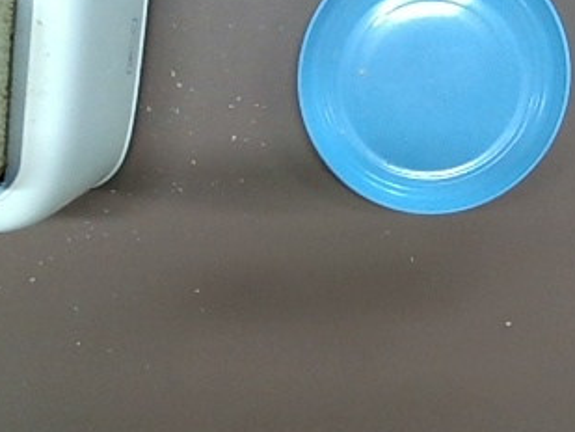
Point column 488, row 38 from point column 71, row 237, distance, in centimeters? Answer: 35.7
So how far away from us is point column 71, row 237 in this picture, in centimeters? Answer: 58.3
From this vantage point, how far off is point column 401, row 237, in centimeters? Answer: 57.3
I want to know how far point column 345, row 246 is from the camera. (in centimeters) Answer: 57.7
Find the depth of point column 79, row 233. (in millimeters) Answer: 583
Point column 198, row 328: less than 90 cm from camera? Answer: yep
